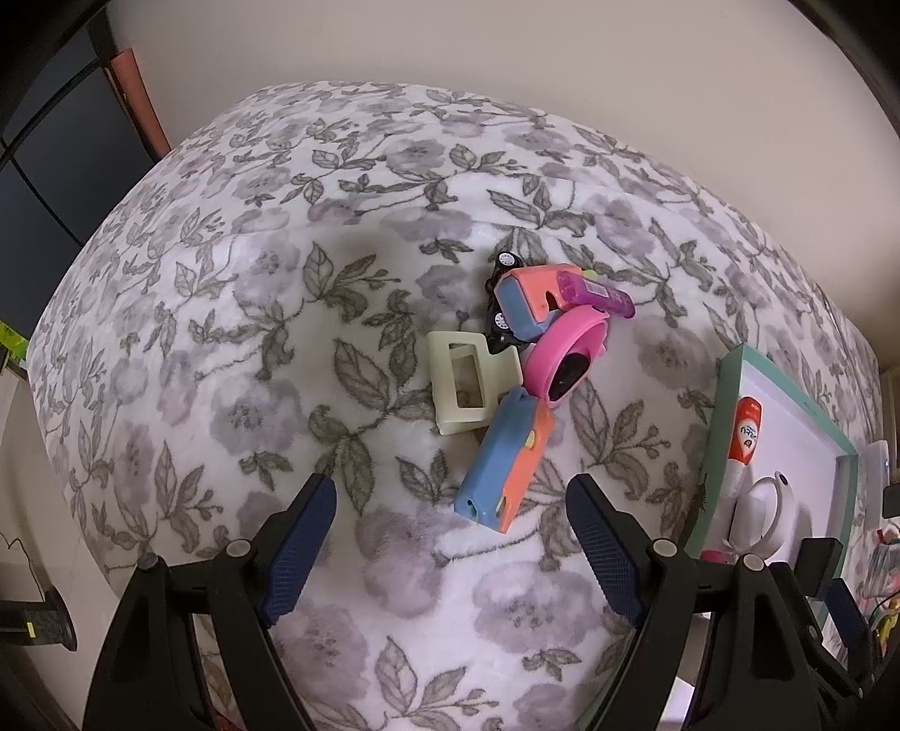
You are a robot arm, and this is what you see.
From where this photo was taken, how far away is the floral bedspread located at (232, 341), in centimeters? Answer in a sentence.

The floral bedspread located at (232, 341) appears at a camera distance of 22.0 centimeters.

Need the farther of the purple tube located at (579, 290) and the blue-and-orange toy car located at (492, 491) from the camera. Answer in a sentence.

Looking at the purple tube located at (579, 290) and the blue-and-orange toy car located at (492, 491), the one further back is the purple tube.

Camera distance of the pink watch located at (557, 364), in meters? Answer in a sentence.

The pink watch located at (557, 364) has a depth from the camera of 0.171 meters.

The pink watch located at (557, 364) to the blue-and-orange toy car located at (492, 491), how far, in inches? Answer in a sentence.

As the crow flies, the pink watch located at (557, 364) to the blue-and-orange toy car located at (492, 491) is 2.8 inches.

